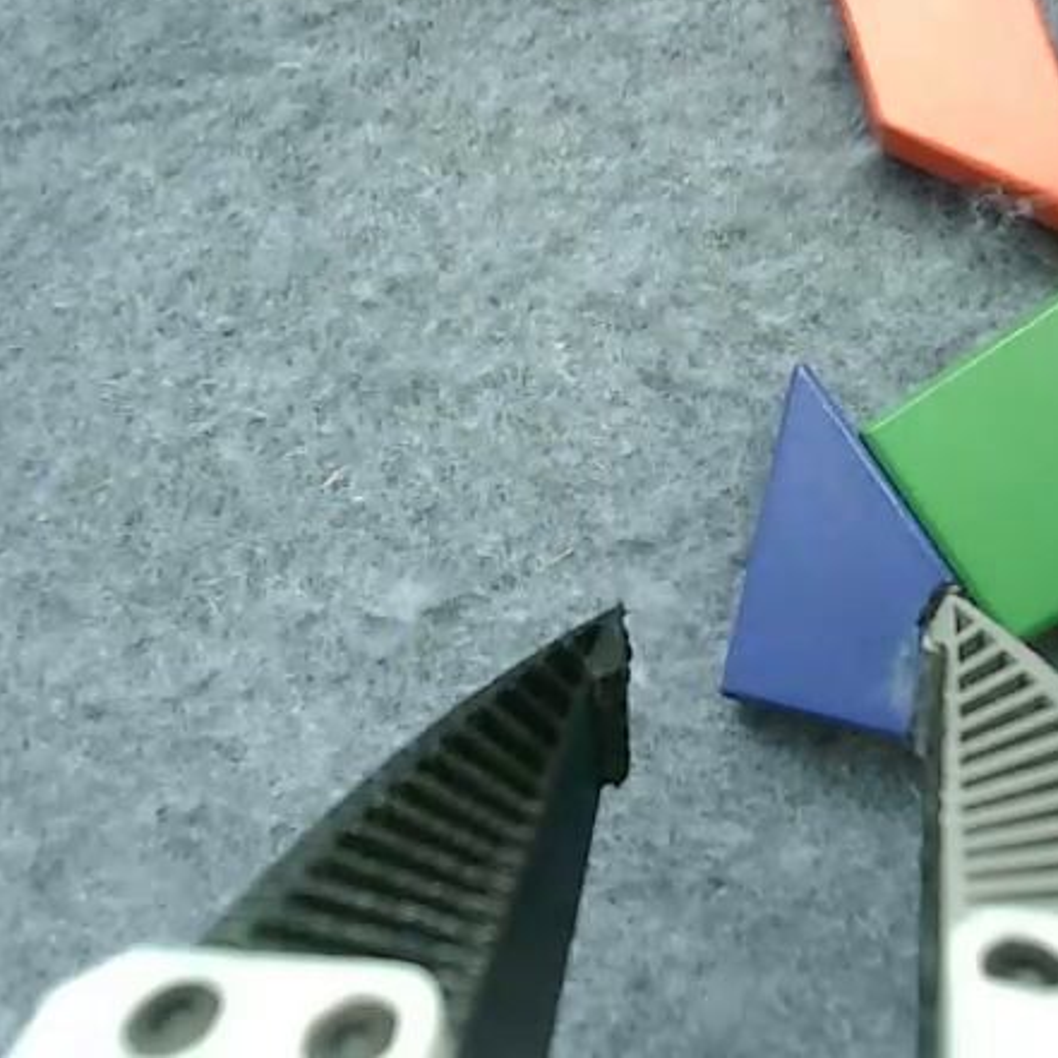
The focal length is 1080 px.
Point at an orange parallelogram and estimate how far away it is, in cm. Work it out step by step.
Location: (968, 99)
Edge pixels: (866, 103), (1050, 42)
Size in the image = √((1050 − 866)² + (103 − 42)²) = 194 px
Real size ≈ 2.6 cm
Distance from the camera = focal length × real size ÷ size in the image = 1080 × 2.6 ÷ 194 = 14.5 cm
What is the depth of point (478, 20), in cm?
18.2
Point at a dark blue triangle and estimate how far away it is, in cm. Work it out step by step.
Location: (845, 567)
Edge pixels: (755, 529), (949, 574)
Size in the image = √((949 − 755)² + (574 − 529)²) = 199 px
Real size ≈ 2.6 cm
Distance from the camera = focal length × real size ÷ size in the image = 1080 × 2.6 ÷ 199 = 14.1 cm
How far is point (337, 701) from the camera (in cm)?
16.6
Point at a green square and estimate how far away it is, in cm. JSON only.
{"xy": [1049, 459], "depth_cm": 13.7}
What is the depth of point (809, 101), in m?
0.17
